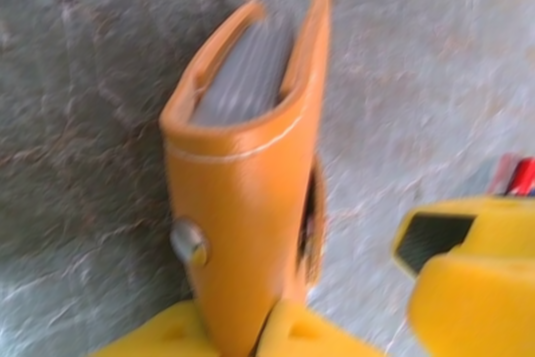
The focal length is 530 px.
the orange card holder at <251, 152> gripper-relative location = Right by 0 centimeters, up by 4 centimeters, back by 1 centimeter
